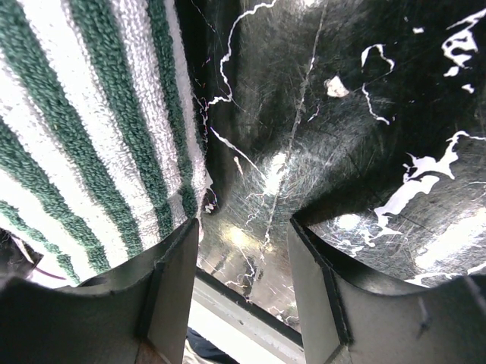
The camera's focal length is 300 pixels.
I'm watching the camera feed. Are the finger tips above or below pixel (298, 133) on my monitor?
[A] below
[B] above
[A]
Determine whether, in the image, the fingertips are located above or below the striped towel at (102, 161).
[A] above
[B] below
[B]
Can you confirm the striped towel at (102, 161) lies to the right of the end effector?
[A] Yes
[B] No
[B]
